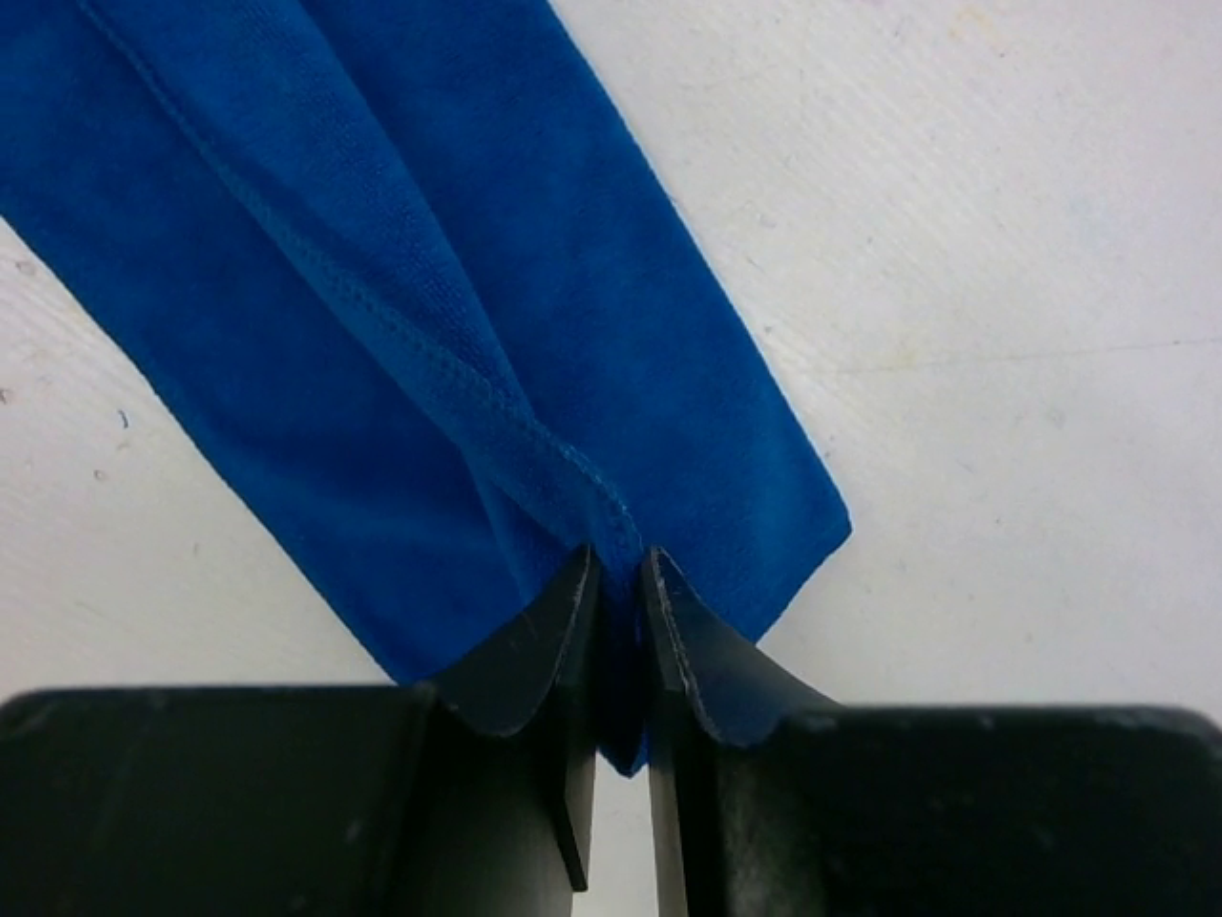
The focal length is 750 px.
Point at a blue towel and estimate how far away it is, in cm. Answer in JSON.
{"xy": [375, 234], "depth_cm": 19.6}
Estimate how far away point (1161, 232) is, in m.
0.244
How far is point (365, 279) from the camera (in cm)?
19.5
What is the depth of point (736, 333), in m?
0.229
